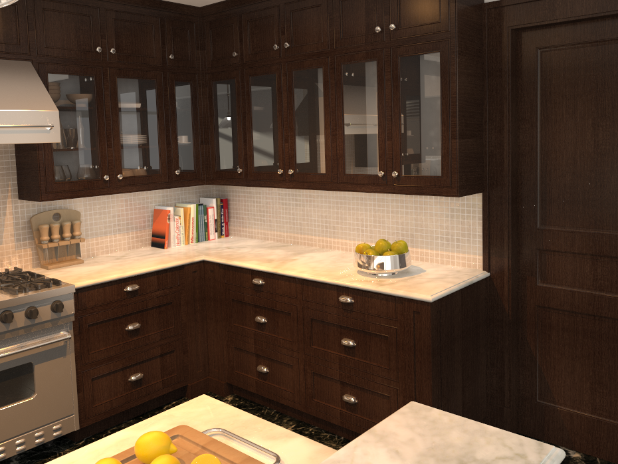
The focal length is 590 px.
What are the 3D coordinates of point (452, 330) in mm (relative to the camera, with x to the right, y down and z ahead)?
(712, 488, 2957)

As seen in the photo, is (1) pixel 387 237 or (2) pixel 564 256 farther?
(1) pixel 387 237

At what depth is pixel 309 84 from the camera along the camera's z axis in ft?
11.4

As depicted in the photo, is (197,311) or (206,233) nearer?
(197,311)

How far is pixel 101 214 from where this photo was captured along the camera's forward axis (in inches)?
156

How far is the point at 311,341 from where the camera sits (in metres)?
3.33

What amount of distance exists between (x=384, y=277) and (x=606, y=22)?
165cm

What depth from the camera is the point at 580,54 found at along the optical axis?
2.81 m

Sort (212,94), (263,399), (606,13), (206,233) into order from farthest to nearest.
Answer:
(206,233) > (212,94) > (263,399) > (606,13)

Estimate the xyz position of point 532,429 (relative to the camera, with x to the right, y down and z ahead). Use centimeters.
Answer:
(121, 106, 327)

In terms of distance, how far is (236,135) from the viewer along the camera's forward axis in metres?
3.97

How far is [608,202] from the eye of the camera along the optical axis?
283 centimetres

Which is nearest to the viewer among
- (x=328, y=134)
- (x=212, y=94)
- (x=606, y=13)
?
(x=606, y=13)

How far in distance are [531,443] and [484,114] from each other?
7.43 feet

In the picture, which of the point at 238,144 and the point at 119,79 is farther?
the point at 238,144

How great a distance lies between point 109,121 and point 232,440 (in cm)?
263

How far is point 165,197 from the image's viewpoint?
4.33 m

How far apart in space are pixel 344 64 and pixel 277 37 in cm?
57

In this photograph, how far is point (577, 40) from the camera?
2790 millimetres

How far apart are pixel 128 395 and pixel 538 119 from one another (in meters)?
2.79

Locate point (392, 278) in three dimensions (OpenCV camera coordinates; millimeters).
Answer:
(437, 243, 3097)

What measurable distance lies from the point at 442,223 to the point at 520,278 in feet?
1.67

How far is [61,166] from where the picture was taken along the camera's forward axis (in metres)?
3.43
